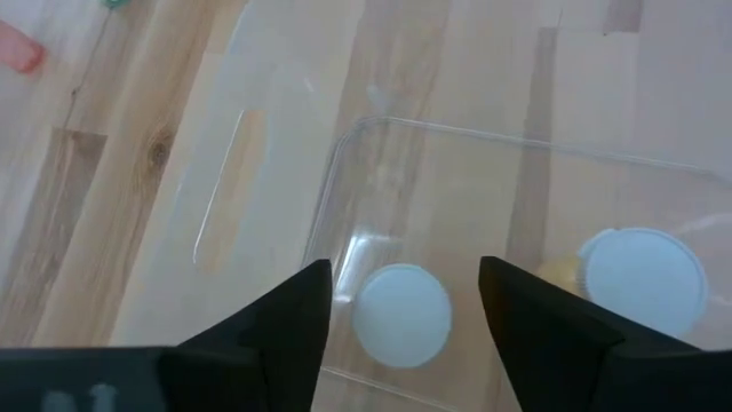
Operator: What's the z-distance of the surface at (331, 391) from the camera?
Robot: 15.9 centimetres
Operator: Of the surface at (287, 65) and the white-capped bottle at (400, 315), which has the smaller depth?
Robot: the white-capped bottle at (400, 315)
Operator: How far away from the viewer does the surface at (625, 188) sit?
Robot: 15.6 centimetres
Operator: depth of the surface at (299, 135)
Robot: 18.9 centimetres
